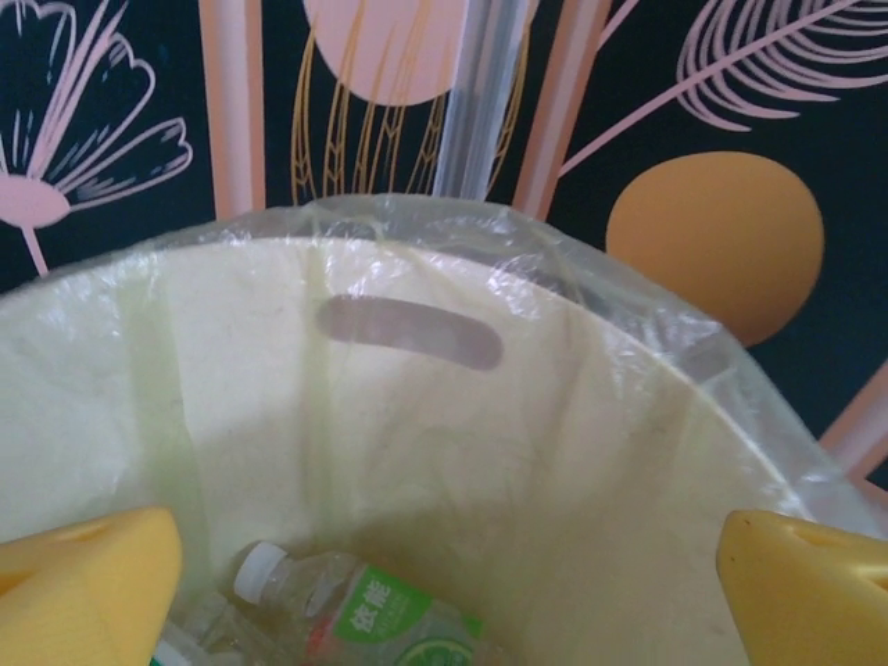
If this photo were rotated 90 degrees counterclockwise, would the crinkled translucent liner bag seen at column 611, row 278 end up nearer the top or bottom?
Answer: top
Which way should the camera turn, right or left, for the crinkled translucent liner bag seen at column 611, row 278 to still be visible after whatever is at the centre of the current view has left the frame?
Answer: right
